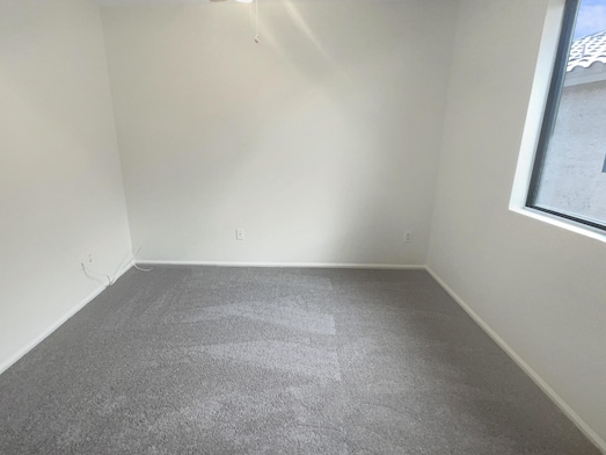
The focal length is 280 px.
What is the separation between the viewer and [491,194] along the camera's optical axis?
2.13m

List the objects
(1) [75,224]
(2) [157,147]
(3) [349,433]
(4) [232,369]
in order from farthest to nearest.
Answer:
1. (2) [157,147]
2. (1) [75,224]
3. (4) [232,369]
4. (3) [349,433]

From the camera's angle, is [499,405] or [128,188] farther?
[128,188]

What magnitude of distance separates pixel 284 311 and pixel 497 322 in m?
1.48

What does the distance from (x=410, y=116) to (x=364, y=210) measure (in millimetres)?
965

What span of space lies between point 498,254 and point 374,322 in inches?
38.1

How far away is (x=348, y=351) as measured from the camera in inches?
75.5

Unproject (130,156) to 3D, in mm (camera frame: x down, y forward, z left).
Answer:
(-711, 2594, 1722)

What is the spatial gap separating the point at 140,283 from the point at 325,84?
2538mm

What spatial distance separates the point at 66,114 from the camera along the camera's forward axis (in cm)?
193

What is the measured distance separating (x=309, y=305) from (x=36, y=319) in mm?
1966

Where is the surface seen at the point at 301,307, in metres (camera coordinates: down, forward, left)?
(0.64, 2.35, 0.03)

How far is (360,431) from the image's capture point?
1416 mm

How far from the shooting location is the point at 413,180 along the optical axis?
9.34ft

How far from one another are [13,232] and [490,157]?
3.23 metres

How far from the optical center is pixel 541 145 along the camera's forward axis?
6.05ft

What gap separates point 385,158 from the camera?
9.08ft

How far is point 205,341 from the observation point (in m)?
1.91

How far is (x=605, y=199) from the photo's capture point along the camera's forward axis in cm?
152

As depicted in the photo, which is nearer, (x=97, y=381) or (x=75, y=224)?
(x=97, y=381)

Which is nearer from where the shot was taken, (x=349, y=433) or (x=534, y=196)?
(x=349, y=433)

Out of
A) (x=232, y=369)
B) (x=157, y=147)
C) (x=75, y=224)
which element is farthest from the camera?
(x=157, y=147)

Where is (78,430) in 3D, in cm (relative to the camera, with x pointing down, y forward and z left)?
(96, 129, 108)
